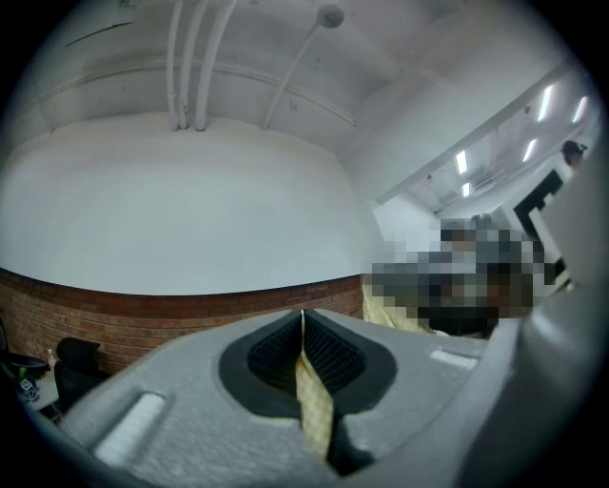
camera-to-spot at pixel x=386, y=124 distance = 46.8 inches
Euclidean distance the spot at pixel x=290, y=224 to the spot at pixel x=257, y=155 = 28.4 inches
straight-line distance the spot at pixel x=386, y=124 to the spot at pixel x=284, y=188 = 53.9 inches
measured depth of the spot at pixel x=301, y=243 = 41.4 inches
